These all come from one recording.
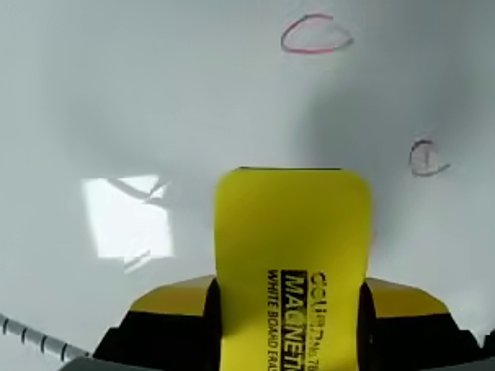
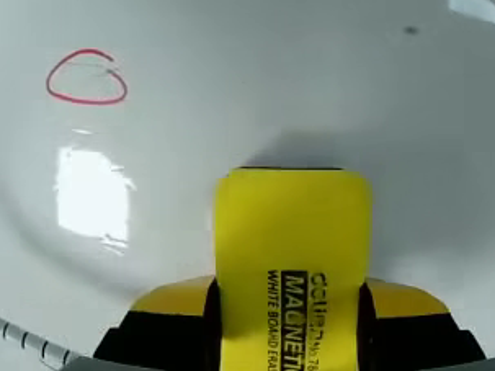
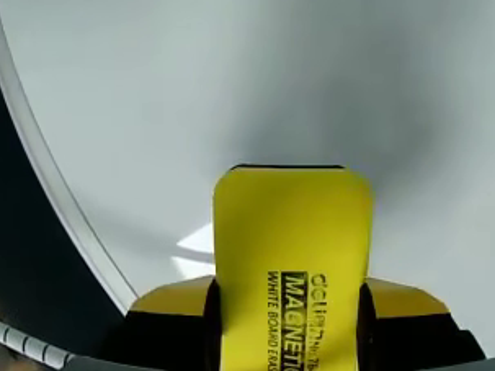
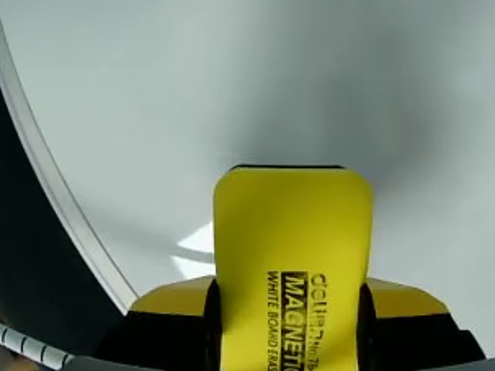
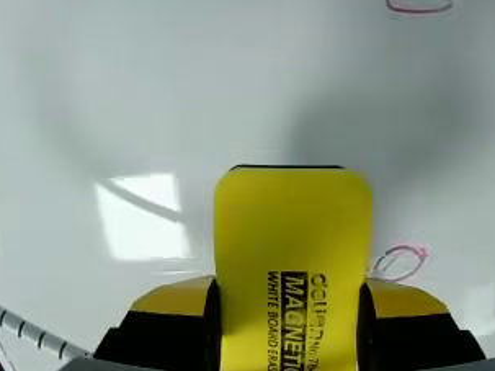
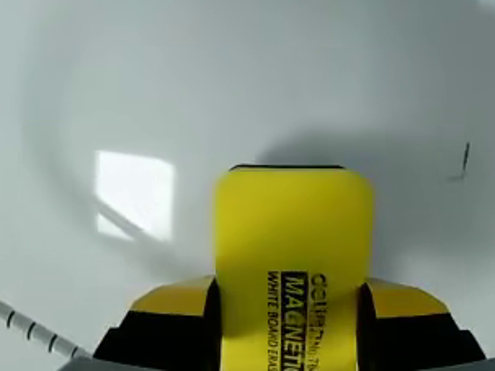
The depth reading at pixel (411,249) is 14 cm.
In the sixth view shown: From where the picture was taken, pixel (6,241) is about 18 cm away.
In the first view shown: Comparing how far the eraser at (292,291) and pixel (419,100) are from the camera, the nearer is the eraser at (292,291).
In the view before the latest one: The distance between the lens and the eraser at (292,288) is 10 cm.
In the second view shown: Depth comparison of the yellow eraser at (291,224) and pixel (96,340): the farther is pixel (96,340).
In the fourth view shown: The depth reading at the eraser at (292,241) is 10 cm.
